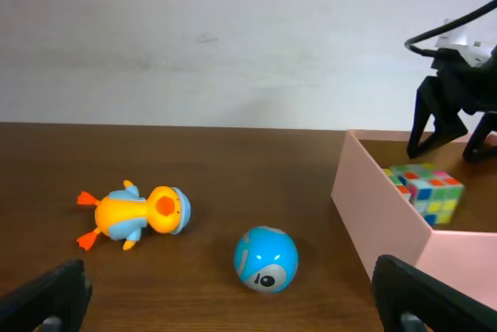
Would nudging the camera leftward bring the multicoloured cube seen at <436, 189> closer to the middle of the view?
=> no
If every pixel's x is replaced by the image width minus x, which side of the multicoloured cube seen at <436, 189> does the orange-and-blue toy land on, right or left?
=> right
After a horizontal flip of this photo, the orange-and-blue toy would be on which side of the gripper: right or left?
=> right
